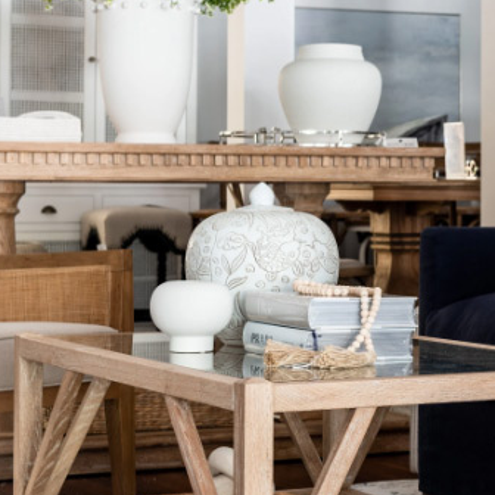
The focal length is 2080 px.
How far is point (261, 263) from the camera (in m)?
3.796
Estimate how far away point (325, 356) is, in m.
2.935
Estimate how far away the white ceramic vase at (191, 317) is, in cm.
345.5
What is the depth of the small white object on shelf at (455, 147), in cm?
845.4
